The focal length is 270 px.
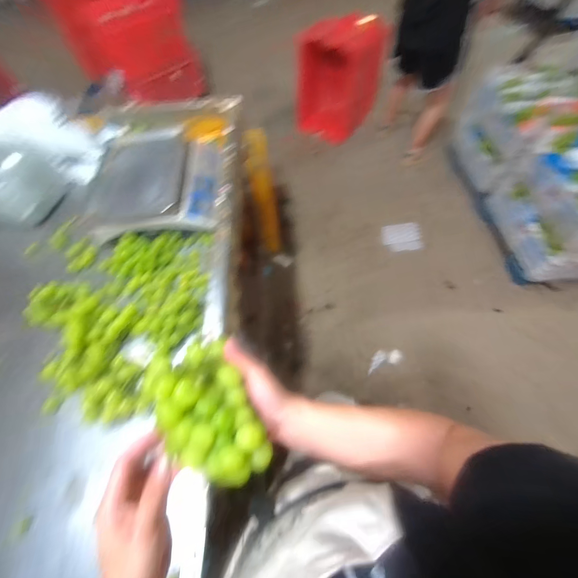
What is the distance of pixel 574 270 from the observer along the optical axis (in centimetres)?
125.7

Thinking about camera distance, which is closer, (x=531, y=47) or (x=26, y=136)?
(x=26, y=136)

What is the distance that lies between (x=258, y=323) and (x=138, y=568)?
1.094 meters

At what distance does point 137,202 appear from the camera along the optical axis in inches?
28.48

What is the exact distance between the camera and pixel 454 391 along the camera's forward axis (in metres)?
1.256

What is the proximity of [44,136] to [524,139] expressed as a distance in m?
2.019

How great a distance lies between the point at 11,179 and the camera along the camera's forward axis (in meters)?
0.871

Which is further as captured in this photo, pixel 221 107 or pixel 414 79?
pixel 414 79

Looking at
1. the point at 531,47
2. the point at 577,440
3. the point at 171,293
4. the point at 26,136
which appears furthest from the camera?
the point at 531,47

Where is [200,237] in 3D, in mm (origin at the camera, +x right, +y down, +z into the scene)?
(-243, -141, 751)

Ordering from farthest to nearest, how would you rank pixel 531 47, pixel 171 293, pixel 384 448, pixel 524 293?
pixel 531 47 > pixel 524 293 > pixel 171 293 > pixel 384 448

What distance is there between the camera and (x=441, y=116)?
1911mm

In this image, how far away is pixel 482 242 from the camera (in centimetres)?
150.9

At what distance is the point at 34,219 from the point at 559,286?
2165mm

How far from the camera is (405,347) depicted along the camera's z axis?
1.401 m

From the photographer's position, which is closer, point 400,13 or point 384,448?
point 384,448

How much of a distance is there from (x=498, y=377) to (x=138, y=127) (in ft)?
5.870

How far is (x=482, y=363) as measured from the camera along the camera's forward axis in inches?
50.57

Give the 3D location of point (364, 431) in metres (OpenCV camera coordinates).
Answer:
(0.085, 0.160, 0.309)

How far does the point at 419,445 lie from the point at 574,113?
5.555ft

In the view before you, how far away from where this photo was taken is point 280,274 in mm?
1448

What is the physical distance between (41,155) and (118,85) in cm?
150.8

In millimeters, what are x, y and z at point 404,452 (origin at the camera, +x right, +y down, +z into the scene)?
(124, 175, 293)
